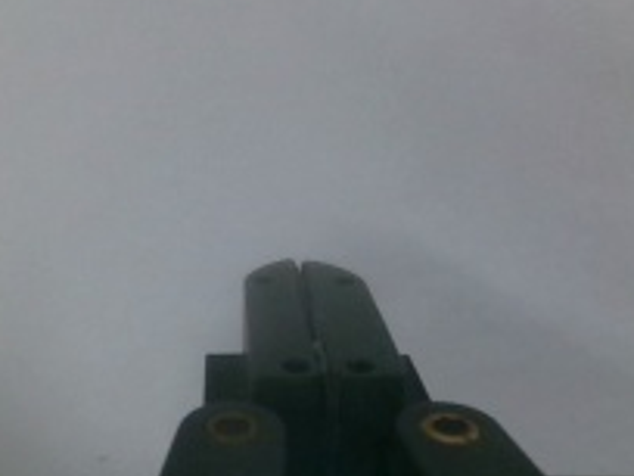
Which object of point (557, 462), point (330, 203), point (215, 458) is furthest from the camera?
point (330, 203)

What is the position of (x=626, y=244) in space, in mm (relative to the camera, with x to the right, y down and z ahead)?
(59, 1, 137)

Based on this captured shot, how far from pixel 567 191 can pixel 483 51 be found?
38 mm

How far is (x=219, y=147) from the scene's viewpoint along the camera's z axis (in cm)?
15.1

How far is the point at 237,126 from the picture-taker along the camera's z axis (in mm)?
153

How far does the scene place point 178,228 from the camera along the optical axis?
143mm

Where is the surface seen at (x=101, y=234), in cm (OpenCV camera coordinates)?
(-4.7, -0.1, 14.4)

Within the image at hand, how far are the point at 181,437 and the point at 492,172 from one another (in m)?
0.097

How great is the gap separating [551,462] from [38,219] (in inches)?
4.53

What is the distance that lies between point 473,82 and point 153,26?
7.8 centimetres

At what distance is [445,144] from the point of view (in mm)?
148

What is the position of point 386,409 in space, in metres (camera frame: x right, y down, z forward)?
(0.008, 0.020, 0.078)

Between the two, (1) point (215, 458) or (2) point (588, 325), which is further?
(2) point (588, 325)

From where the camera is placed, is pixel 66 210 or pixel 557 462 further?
pixel 66 210

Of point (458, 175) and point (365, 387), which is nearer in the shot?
point (365, 387)

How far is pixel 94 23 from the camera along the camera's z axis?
168 millimetres

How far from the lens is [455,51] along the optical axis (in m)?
0.157

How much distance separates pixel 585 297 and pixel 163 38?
0.111m

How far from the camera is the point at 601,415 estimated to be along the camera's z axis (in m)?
0.124

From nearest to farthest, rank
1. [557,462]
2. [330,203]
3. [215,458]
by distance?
1. [215,458]
2. [557,462]
3. [330,203]

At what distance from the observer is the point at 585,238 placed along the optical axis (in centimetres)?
13.8

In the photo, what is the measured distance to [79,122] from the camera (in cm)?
15.6

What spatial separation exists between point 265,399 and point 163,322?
0.063 metres
